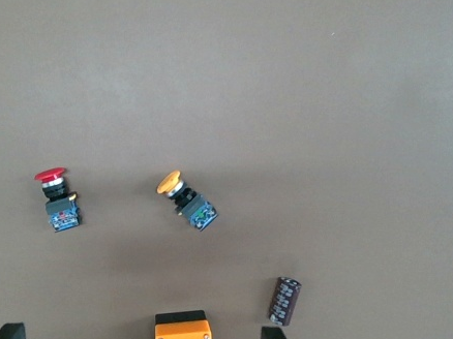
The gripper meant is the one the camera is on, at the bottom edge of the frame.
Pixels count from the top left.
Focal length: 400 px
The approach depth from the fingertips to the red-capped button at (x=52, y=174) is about 34.9 cm.
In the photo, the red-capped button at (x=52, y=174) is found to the left of the gripper.
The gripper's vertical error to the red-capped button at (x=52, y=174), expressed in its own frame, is 4.1 cm up.
